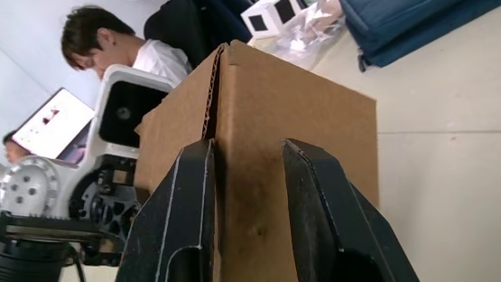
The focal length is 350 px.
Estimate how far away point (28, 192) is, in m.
0.223
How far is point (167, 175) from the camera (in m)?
0.076
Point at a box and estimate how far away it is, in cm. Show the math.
Location: (265, 18)
Edge pixels: (249, 29), (295, 0)
Size in the image = √((295 - 249)² + (29 - 0)²) = 54 px
Physical size ≈ 12.0 cm
Depth = focal length × physical size / size in the image = 350 × 12.0 / 54 = 77.8 cm
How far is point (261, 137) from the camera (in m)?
0.104
